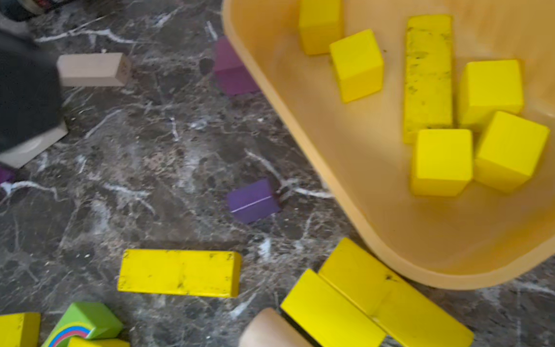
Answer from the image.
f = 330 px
Input: depth from camera for the point at (27, 153)
Output: 31.8 cm.
Input: Report the point-to-point distance between the point at (464, 107) and the point at (525, 225).
Output: 7.6 cm.
Input: The point at (525, 225): less than 40 cm from camera?
Output: Yes.
